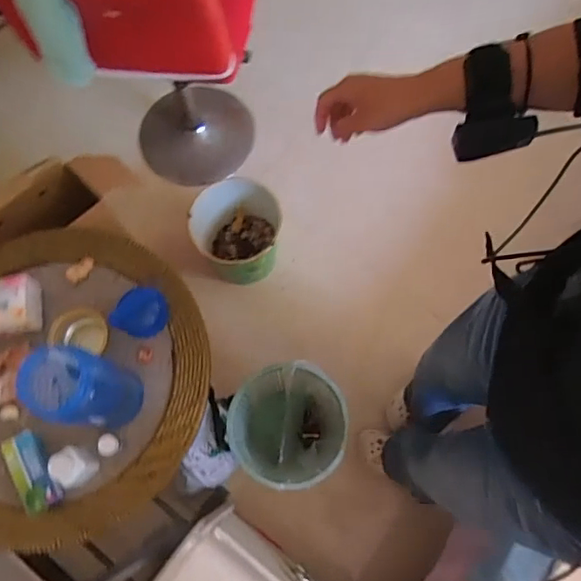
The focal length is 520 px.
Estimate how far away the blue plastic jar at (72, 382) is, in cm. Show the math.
Edges: (15, 380), (143, 392)
True size ~ 19.2 cm
Size in pixels = sqrt((143 - 15)**2 + (392 - 380)**2) = 129 px
Depth = focal length * true size / size in pixels = 520 * 19.2 / 129 = 77.4 cm
